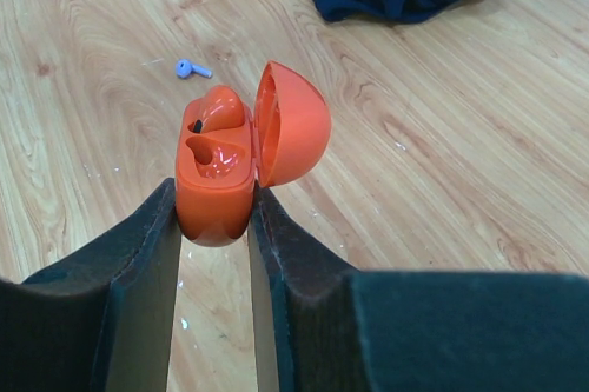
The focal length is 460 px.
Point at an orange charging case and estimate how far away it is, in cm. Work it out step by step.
Location: (230, 146)
Opposite edges: (175, 207), (308, 81)
Size in pixels = √((308 − 175)² + (207 − 81)²) = 183 px
True size ≈ 4.7 cm
Depth = focal length × true size / size in pixels = 460 × 4.7 / 183 = 11.8 cm
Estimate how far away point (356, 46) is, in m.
0.449
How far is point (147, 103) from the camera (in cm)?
40.8
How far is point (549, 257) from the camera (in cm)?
31.7
